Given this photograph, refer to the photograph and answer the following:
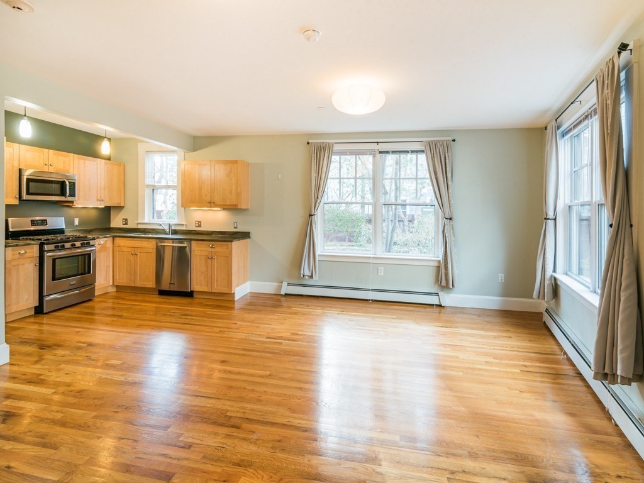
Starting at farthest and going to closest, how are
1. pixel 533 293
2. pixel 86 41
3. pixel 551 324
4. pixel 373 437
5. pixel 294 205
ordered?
pixel 294 205
pixel 533 293
pixel 551 324
pixel 86 41
pixel 373 437

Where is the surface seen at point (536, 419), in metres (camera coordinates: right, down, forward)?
(1.42, 1.18, 2.28)

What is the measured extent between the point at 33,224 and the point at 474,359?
5904 millimetres

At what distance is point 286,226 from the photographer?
5688 millimetres

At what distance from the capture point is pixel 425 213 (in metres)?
5.24

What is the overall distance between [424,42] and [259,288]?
14.4 ft

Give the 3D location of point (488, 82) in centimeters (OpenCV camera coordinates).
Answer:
(160, -152, 329)

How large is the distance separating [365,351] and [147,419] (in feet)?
6.35

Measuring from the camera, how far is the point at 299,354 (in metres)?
3.30

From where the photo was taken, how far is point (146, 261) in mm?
5477

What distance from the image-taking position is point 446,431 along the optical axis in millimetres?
2133

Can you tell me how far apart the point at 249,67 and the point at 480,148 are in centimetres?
353

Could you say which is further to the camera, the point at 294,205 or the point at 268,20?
the point at 294,205

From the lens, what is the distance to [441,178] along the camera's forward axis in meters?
5.00

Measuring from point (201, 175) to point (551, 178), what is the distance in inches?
193

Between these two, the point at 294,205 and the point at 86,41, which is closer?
the point at 86,41

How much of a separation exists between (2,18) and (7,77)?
0.88 metres

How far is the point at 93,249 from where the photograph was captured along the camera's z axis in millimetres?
5117

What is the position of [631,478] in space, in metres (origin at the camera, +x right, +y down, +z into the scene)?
(1.59, 1.22, 1.77)

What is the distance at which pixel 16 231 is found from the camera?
465cm

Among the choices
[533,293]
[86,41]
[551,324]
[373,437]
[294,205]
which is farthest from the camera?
[294,205]

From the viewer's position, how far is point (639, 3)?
2.06 meters
